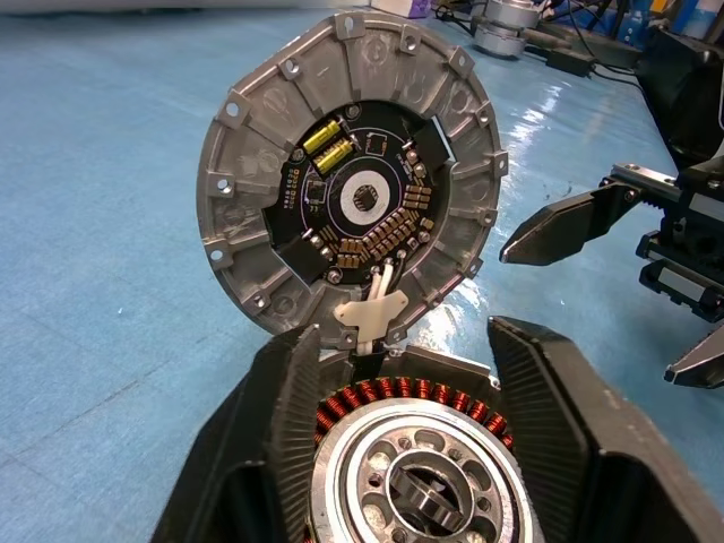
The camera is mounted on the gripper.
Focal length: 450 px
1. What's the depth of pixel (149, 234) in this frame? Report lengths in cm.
21.2 cm
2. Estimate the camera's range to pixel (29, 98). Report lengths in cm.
29.8 cm
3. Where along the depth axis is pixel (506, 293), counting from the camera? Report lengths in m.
0.234 m
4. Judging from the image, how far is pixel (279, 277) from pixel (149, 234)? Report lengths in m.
0.124 m
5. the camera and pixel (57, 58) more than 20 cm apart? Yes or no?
Yes
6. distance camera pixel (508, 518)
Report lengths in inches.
4.4 in
